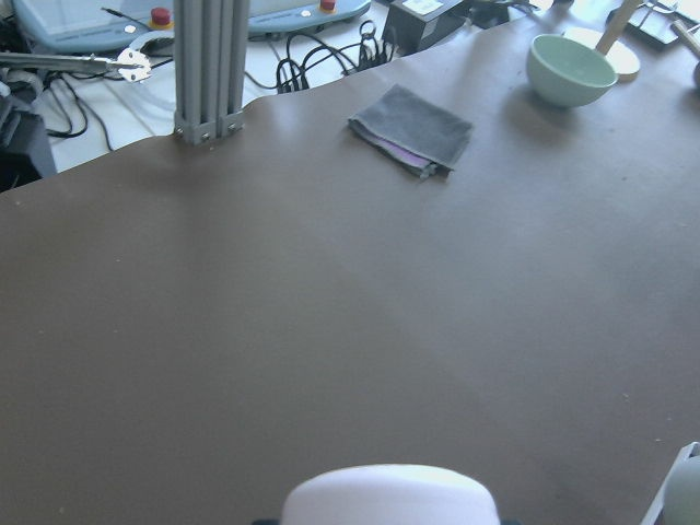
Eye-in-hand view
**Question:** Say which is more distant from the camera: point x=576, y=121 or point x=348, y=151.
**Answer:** point x=576, y=121

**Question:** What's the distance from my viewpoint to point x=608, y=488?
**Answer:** approx. 39.2 cm

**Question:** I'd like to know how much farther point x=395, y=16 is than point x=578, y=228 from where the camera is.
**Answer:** approx. 37.2 cm

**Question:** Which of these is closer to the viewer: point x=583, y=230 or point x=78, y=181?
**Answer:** point x=78, y=181

